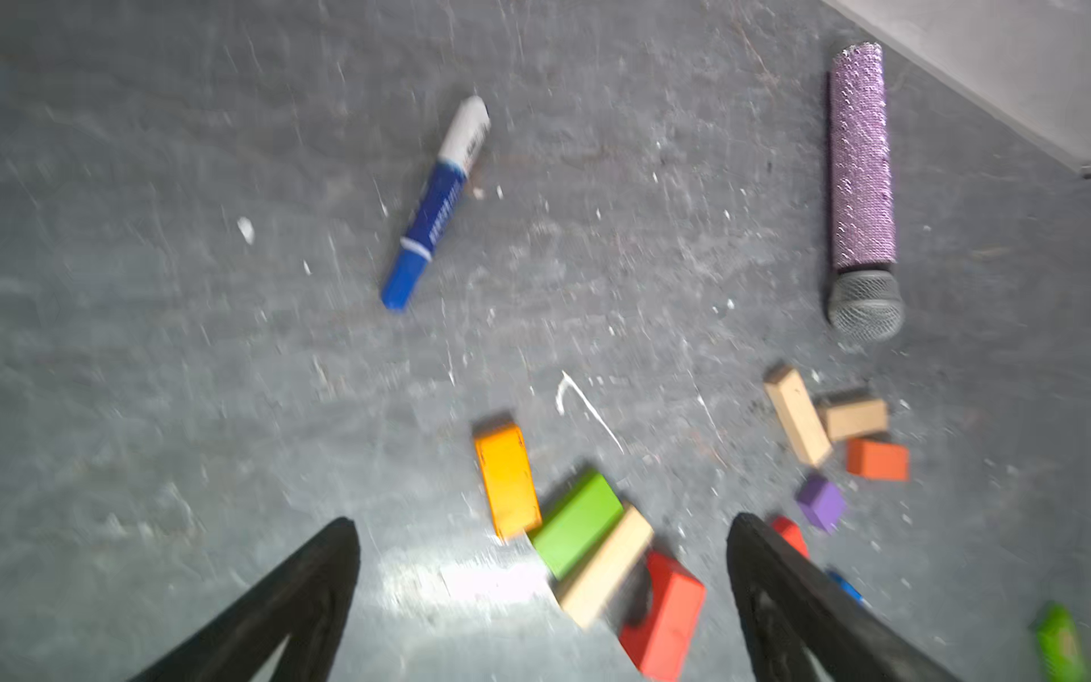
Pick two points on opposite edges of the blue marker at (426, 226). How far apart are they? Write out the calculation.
Real span ≈ 13.0 cm
Opposite edges: (390, 310), (481, 100)
Span in the image = √((481 - 390)² + (310 - 100)²) = 229 px
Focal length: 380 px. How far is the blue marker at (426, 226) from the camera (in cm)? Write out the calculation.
Distance from the camera = focal length × real span / span in the image = 380 × 13.0 / 229 = 21.6 cm
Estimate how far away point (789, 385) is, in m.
0.31
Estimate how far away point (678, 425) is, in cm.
29.3
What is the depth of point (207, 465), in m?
0.20
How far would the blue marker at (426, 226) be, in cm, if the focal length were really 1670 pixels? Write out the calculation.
Distance from the camera = focal length × real span / span in the image = 1670 × 13.0 / 229 = 94.8 cm
